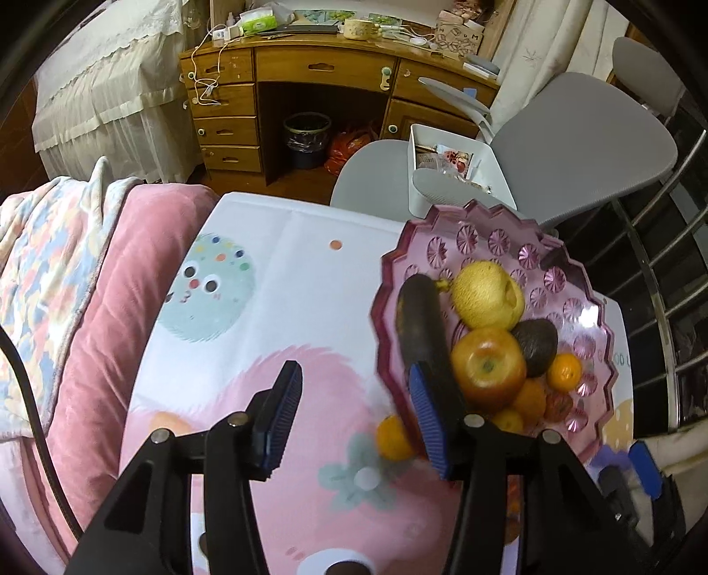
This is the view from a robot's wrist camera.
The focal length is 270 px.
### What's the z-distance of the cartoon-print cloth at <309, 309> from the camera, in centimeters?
24.7 cm.

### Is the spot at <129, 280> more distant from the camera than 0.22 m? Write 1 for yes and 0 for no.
1

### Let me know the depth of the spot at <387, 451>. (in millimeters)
181 mm.

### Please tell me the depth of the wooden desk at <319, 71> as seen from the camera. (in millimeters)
674 mm.

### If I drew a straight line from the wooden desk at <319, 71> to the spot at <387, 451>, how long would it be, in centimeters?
102.3 cm.

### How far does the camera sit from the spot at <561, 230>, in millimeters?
644 mm.

